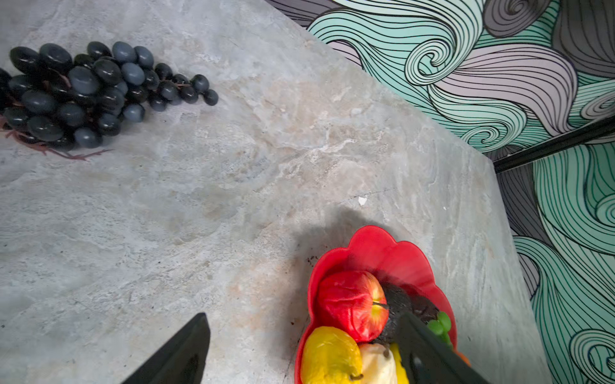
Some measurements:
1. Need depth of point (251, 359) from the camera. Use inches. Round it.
About 9 inches from the camera.
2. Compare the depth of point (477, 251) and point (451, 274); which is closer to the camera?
Point (451, 274), by the look of it.
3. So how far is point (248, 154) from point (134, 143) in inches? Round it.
Roughly 5 inches in a straight line.
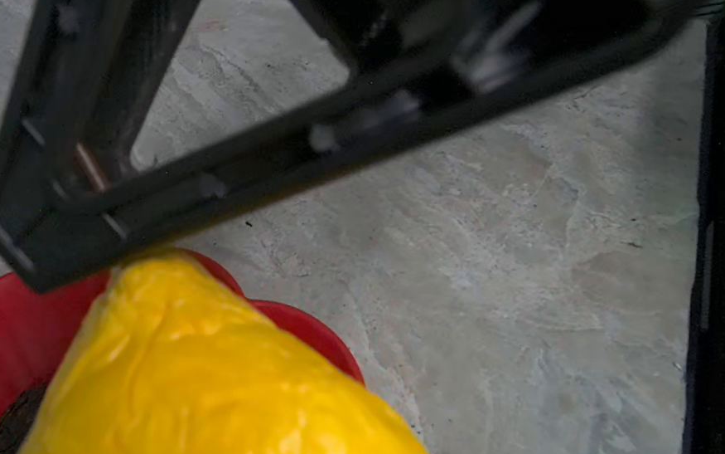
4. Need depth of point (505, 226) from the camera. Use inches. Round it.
About 16 inches from the camera.
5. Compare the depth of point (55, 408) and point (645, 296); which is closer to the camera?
Point (55, 408), by the look of it.
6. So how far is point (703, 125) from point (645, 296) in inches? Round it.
Roughly 7 inches in a straight line.
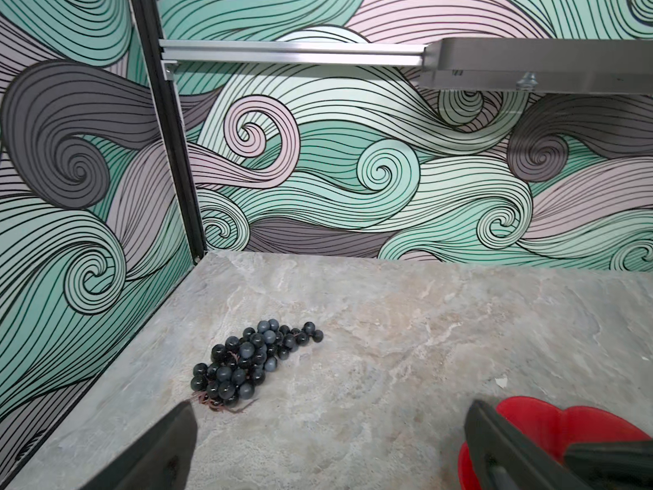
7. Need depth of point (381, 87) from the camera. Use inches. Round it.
About 22 inches from the camera.
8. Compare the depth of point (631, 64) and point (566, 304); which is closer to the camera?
Point (631, 64), by the look of it.
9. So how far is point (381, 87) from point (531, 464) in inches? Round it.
Roughly 23 inches in a straight line.
